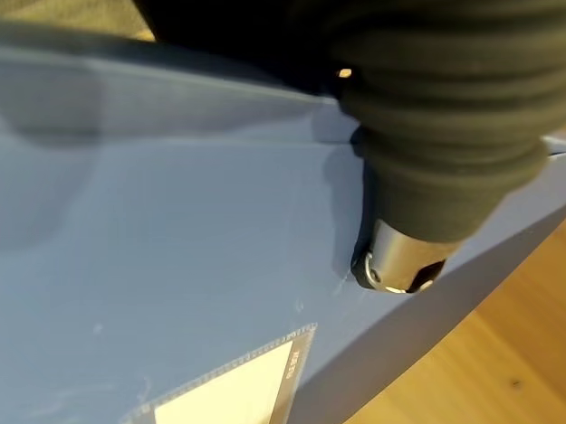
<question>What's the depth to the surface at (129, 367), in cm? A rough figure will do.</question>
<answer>7 centimeters.</answer>
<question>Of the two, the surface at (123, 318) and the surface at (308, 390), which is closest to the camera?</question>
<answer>The surface at (123, 318).</answer>
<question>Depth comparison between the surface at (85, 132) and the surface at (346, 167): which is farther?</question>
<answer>The surface at (346, 167).</answer>
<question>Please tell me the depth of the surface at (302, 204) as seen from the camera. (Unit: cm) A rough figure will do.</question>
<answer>7 centimeters.</answer>
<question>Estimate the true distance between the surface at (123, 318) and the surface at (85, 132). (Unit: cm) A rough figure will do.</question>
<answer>4 centimeters.</answer>
